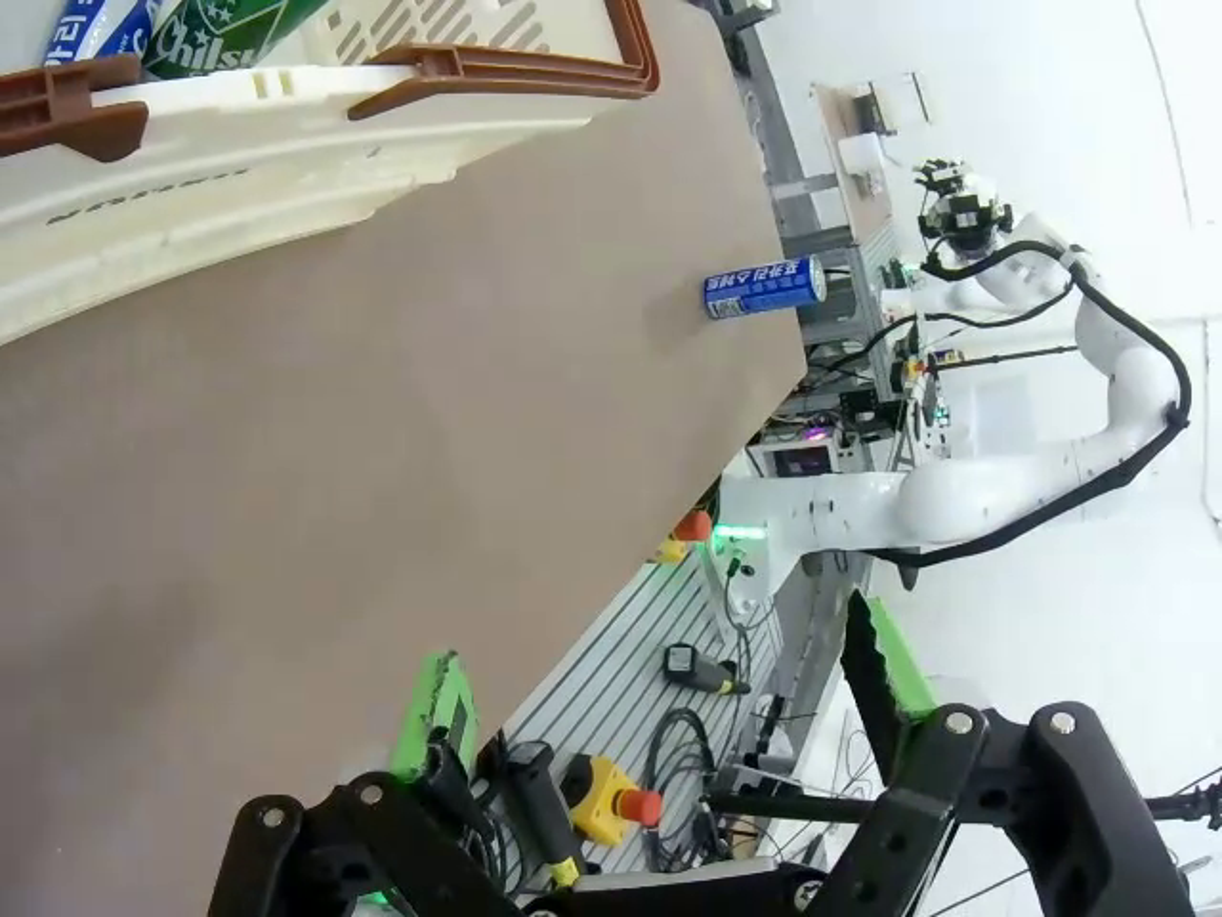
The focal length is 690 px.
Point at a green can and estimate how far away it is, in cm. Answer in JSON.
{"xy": [220, 29], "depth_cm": 20.9}
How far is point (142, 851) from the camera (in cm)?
23.3
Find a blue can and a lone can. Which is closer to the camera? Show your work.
Blue can: pixel (96, 29), depth ≈ 20.0 cm
Lone can: pixel (764, 287), depth ≈ 70.9 cm
Comparison: 20.0 < 70.9
Closer to the camera: blue can
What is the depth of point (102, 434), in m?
0.25
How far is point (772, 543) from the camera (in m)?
0.98
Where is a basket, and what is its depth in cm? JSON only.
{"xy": [289, 134], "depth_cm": 15.6}
